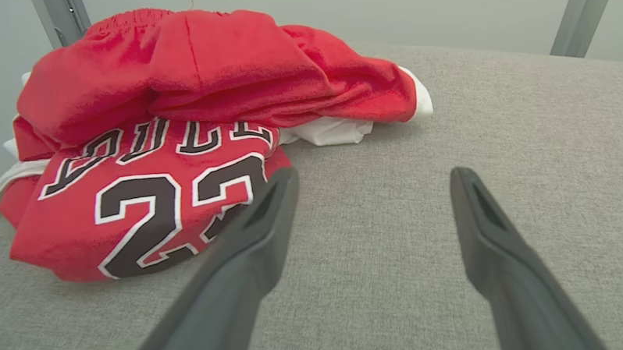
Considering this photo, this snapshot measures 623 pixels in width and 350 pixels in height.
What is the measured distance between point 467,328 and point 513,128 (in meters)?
0.185

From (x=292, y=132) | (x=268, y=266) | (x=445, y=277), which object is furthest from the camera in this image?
(x=292, y=132)

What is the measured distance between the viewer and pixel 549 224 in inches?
8.97

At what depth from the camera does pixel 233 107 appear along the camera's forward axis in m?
0.244

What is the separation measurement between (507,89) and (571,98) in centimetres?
6.1

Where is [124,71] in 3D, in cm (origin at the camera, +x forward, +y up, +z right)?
(22.6, 5.9, -10.5)

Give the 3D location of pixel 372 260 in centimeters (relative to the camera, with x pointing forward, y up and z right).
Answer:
(22.4, -5.0, 3.6)

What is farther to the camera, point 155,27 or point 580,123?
point 580,123

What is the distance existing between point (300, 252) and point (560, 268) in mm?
155

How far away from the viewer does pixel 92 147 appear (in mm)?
253

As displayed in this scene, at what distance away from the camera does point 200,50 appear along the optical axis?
221mm

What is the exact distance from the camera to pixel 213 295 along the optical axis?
0.072m

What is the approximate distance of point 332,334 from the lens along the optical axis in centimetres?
19.9

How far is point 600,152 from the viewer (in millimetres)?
272

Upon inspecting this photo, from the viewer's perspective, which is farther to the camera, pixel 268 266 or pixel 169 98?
pixel 169 98

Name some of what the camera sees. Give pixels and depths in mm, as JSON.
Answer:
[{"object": "garment", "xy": [175, 147], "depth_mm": 236}]

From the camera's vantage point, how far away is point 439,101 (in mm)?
337

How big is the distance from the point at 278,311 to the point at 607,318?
0.584 feet
